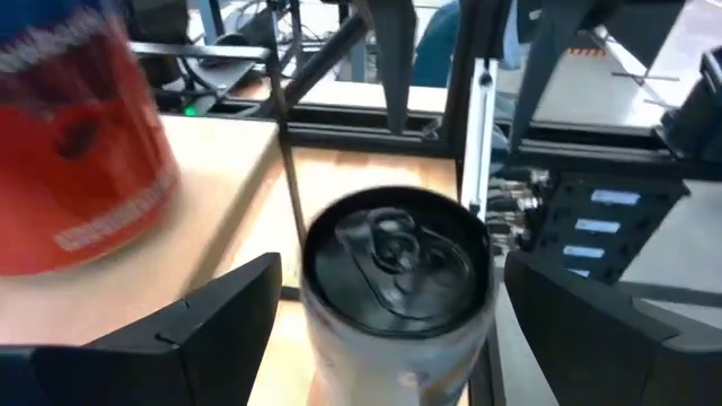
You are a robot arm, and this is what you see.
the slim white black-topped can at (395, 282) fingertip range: 1.5 cm
